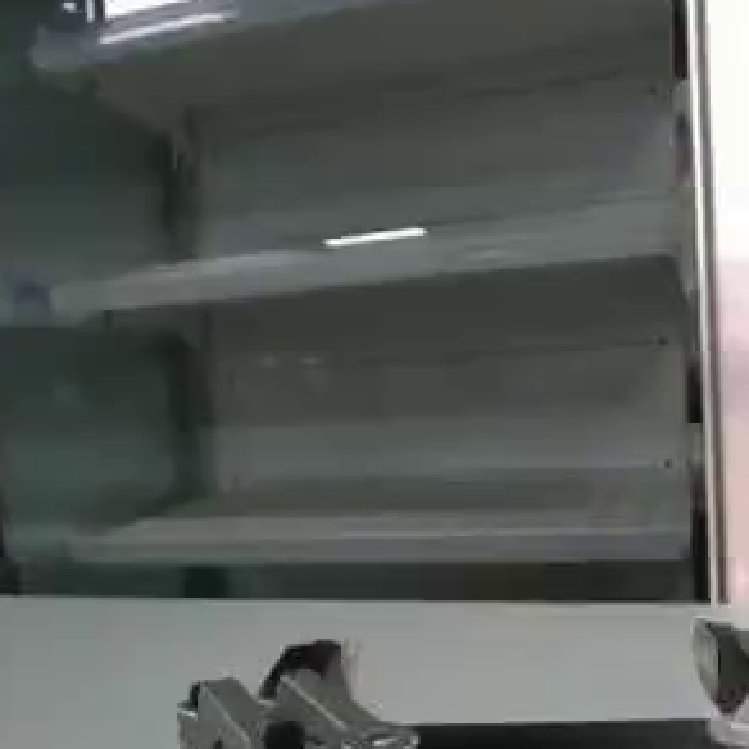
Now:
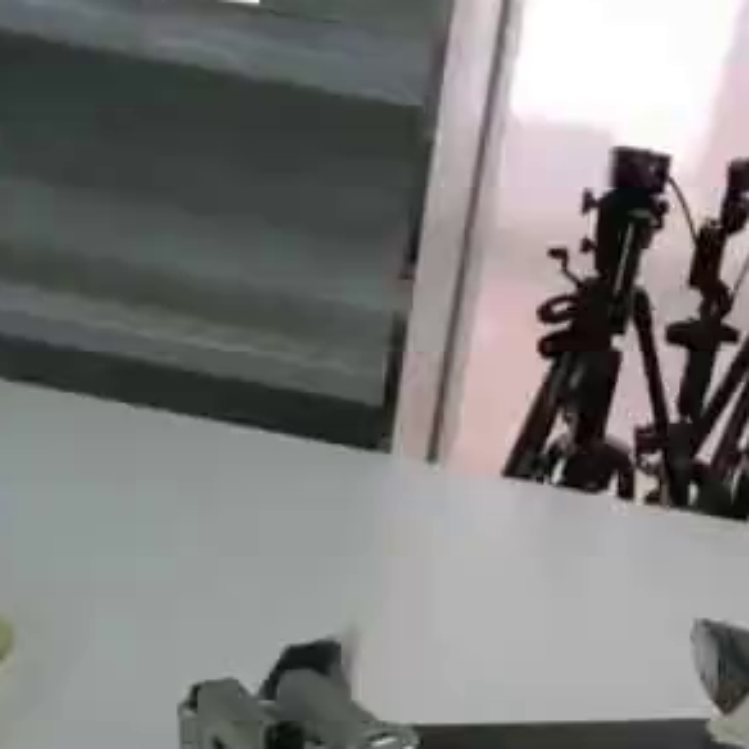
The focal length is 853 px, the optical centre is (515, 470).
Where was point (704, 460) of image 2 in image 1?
out of view
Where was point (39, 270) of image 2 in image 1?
[321, 497]
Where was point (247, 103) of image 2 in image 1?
[478, 302]
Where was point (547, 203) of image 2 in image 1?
out of view
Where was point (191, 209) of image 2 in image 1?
[442, 410]
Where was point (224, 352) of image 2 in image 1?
[512, 537]
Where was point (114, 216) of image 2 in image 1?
[375, 434]
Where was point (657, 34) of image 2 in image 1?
out of view
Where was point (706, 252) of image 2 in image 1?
out of view
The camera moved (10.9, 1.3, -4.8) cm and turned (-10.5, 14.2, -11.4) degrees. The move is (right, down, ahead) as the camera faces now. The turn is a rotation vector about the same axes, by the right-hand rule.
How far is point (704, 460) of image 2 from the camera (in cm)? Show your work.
Match in image 1: out of view, so can't triangulate
Estimated depth ≈ 124.8 cm
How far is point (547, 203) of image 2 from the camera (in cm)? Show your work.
Match in image 1: out of view, so can't triangulate
Estimated depth ≈ 148.3 cm
